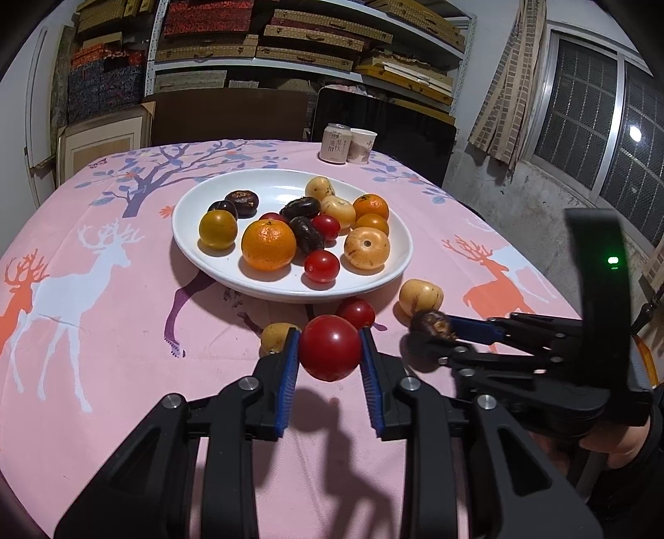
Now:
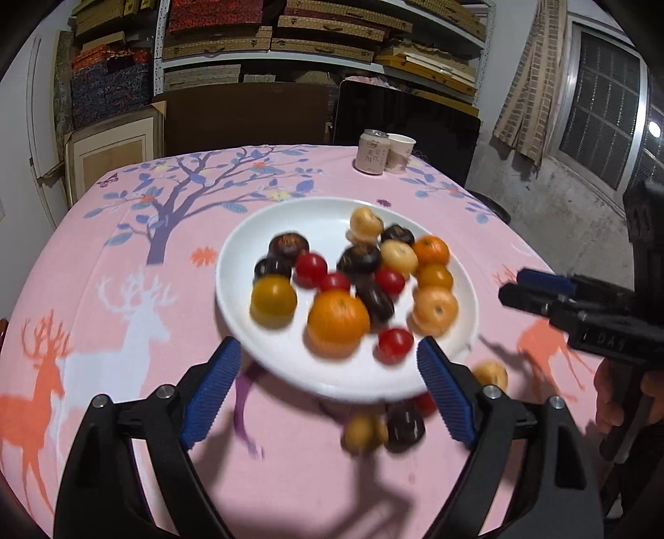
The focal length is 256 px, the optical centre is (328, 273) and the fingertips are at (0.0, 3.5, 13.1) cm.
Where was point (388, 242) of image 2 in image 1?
[329, 197]
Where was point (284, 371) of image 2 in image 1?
[218, 273]
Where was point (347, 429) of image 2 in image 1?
[265, 332]
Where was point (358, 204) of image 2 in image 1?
[311, 176]
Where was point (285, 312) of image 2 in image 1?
[227, 238]
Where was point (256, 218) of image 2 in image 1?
[216, 179]
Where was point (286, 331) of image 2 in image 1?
[227, 254]
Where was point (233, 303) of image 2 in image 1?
[185, 235]
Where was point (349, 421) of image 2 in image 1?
[268, 326]
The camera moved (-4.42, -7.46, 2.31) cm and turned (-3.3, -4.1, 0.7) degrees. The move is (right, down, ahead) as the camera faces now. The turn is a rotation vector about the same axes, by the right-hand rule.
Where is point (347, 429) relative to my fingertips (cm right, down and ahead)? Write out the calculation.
Match in image 1: (265, 332)
Lens distortion: too large to triangulate
Estimated depth ~ 14.8 cm
Right of the camera ~ 1.3 cm
Down from the camera ~ 10.5 cm
From the fingertips = (right, down, depth) - fingertips = (1.3, 10.5, 14.8) - (0.0, 3.5, 13.1) = (1.3, 7.0, 1.7) cm
Would closing now pinch that exact spot? no
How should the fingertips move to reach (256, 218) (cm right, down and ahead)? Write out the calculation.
Match in image 1: (216, 179)
Lens distortion: too large to triangulate
Estimated depth ~ 26.9 cm
Right of the camera ~ -7.9 cm
Down from the camera ~ -6.1 cm
From the fingertips = (right, down, depth) - fingertips = (-7.9, -6.1, 26.9) - (0.0, 3.5, 13.1) = (-7.9, -9.6, 13.8) cm
Would closing now pinch that exact spot? no
